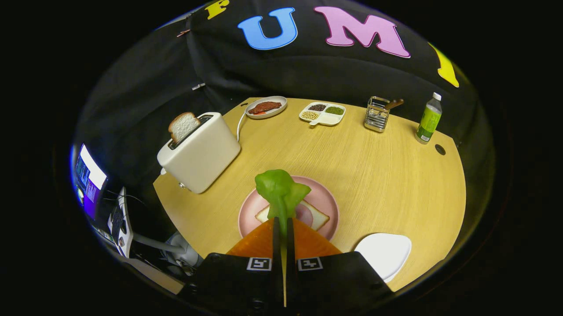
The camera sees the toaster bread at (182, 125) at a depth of 30.3 cm.
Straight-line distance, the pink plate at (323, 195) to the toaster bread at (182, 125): 40.3 cm.
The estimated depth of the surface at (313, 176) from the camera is 33.5 cm.
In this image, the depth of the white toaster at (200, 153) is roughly 31.8 cm.
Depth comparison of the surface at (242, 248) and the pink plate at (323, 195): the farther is the pink plate at (323, 195).
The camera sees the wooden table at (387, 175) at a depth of 28.7 cm.
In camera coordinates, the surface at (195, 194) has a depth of 36.7 cm.
